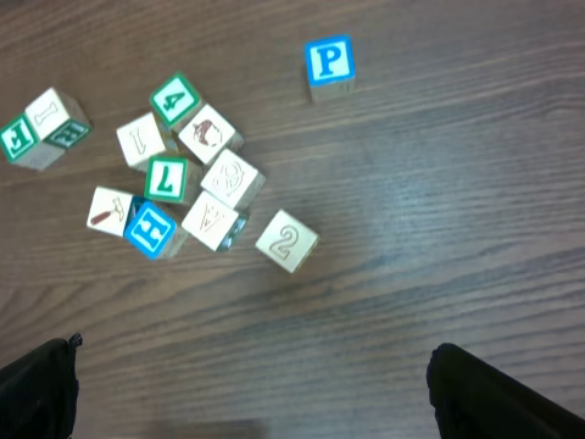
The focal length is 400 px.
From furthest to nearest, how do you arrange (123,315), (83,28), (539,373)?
(83,28), (123,315), (539,373)

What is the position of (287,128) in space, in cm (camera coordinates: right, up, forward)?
(-0.4, 6.7, 29.0)

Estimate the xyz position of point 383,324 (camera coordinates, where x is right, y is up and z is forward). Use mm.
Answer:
(61, -71, 271)

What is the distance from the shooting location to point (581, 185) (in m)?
0.26

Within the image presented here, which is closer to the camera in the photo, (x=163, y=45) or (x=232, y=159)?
(x=232, y=159)

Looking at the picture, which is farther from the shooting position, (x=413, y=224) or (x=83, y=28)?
(x=83, y=28)

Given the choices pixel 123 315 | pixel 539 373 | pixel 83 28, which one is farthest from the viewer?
pixel 83 28

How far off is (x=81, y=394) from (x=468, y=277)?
0.30 meters

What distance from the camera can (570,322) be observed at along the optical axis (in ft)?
0.84

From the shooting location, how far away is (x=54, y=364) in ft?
0.26

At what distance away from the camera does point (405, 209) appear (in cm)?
27.5

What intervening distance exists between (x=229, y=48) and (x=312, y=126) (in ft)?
0.30

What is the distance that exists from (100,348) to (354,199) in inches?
8.85

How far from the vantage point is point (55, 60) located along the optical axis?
0.32 m

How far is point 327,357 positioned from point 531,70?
23.5cm

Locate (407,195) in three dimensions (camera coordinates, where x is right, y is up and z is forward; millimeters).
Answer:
(78, 16, 275)

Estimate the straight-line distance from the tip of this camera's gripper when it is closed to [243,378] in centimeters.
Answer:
20.5

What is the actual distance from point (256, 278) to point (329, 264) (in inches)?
2.10

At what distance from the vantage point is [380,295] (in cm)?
27.3

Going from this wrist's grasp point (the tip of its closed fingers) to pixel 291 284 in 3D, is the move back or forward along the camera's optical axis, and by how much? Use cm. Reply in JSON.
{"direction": "forward", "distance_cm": 18.7}

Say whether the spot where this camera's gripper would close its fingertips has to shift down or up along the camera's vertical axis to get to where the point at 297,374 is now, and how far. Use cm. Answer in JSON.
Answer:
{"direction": "down", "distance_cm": 7.4}

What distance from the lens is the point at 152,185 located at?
0.27 metres

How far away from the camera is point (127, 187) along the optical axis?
0.30 m

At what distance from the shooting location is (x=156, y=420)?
0.29 metres

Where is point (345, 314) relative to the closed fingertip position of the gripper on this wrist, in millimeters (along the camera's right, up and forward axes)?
(43, -30, 180)

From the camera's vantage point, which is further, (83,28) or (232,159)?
(83,28)

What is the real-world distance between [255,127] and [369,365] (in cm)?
18.6
